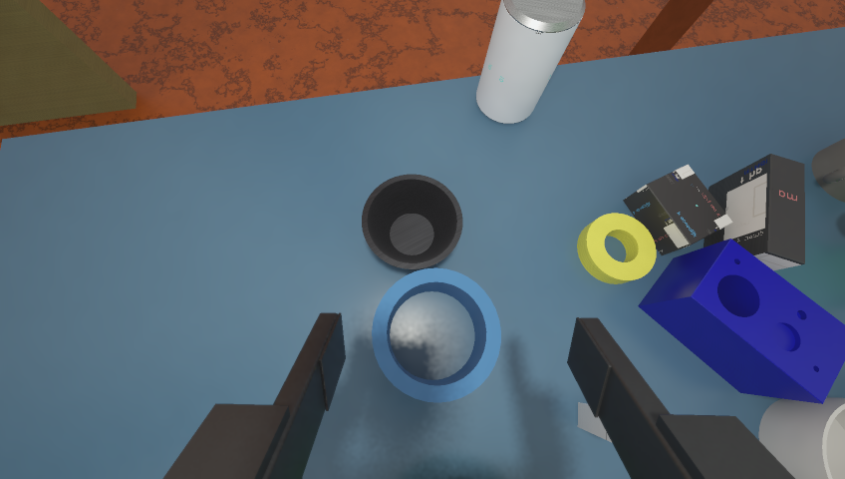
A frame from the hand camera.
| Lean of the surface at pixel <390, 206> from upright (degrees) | 28° |
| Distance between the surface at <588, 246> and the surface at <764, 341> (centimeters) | 13.7 centimeters |
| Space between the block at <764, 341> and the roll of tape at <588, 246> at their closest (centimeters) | 1.7 centimeters |
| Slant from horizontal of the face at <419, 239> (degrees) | 0° |
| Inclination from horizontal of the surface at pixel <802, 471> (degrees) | 85° |
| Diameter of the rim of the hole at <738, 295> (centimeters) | 3.3 centimeters |
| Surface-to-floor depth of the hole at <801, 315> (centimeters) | 0.4 centimeters |
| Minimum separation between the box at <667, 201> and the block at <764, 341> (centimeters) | 0.7 centimeters |
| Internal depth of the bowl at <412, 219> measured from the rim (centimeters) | 3.8 centimeters |
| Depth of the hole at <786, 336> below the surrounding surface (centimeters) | 0.4 centimeters |
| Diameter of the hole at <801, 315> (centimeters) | 0.7 centimeters |
